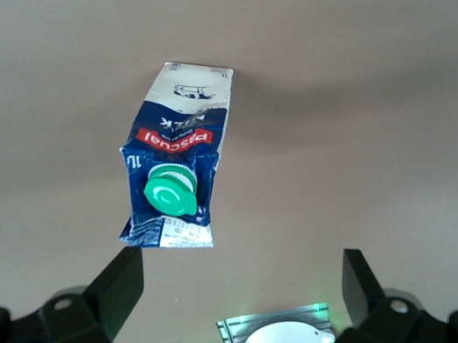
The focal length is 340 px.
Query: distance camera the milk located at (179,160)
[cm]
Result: Close to 22.3 cm.
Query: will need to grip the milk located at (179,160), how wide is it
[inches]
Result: It measures about 2.4 in.
